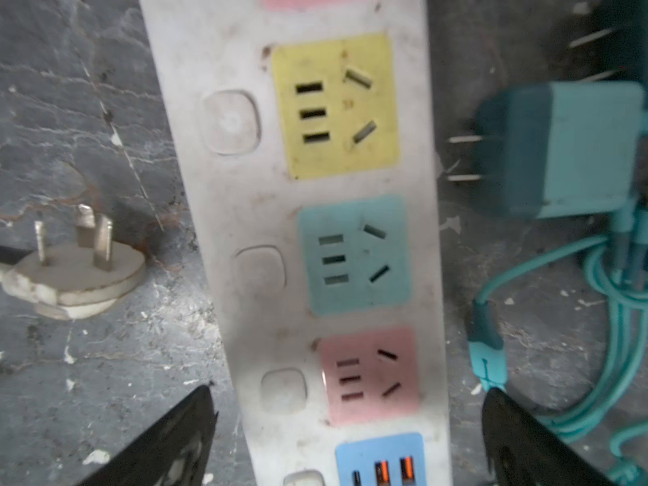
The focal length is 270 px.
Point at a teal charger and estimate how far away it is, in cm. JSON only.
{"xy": [567, 147], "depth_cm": 8.9}
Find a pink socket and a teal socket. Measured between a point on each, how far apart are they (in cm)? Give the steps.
Pink socket: pixel (369, 375), depth ≈ 9.8 cm
Teal socket: pixel (357, 256), depth ≈ 8.9 cm
Offset in the image plane ≈ 4.1 cm
Depth offset = 9.8 − 8.9 = 0.9 cm
Distance = √(offset in the image plane² + depth offset²) = √(4.1² + 0.9²) = 4.2 cm
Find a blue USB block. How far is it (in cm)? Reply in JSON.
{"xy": [378, 459], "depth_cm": 10.6}
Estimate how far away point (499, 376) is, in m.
0.121
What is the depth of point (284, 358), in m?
0.095
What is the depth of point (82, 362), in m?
0.123
